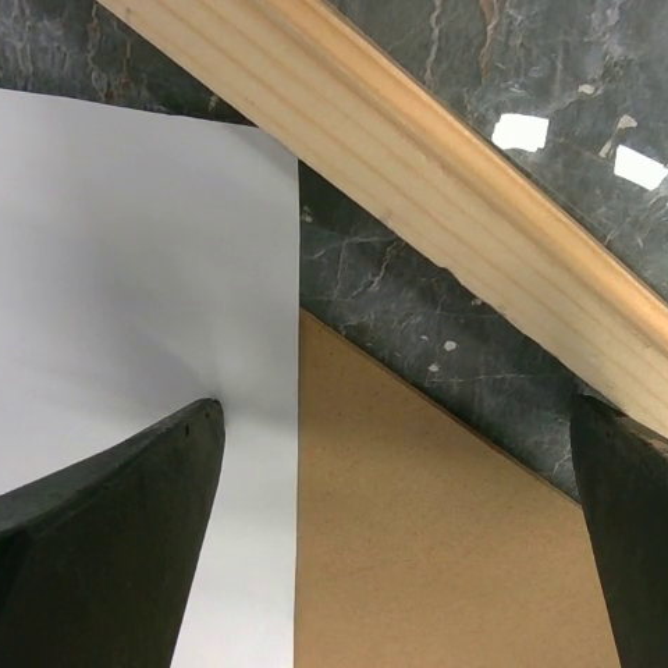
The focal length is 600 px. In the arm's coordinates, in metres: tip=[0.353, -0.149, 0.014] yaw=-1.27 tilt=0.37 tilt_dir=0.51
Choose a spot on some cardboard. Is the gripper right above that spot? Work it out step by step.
Cardboard: at (429, 529)
Where the gripper would land: (394, 409)
Offset right in the image ≈ 0.009 m
Offset up in the image ≈ -0.044 m
Image right, in the arm's axes = (cos(yaw), sin(yaw)) = (cos(-1.27), sin(-1.27)) = (0.296, -0.955)
Image up, in the arm's axes = (-sin(yaw), cos(yaw)) = (0.955, 0.296)
Move = offset right × image right + offset up × image up = 0.009 × (0.296, -0.955) + (-0.044) × (0.955, 0.296) = (-0.039, -0.022) m
New position = tip + move = (0.353, -0.149) + (-0.039, -0.022) = (0.314, -0.171) m
Length of the move = √((-0.039)² + (-0.022)²) = 0.045 m
Lined up (within 0.02 m)? 0.045 ≥ 0.02, so no
